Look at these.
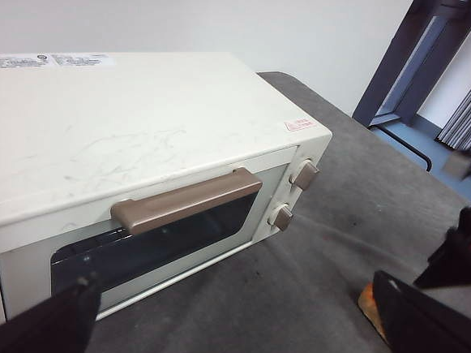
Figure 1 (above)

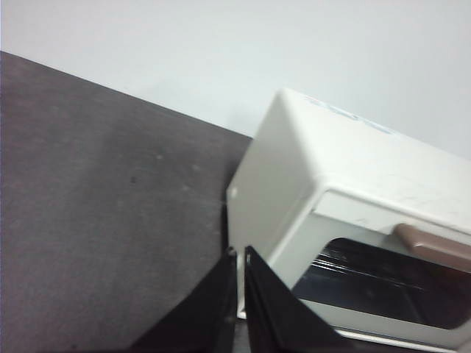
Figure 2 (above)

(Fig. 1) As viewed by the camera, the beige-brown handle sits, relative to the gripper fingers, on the left.
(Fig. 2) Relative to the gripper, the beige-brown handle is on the right.
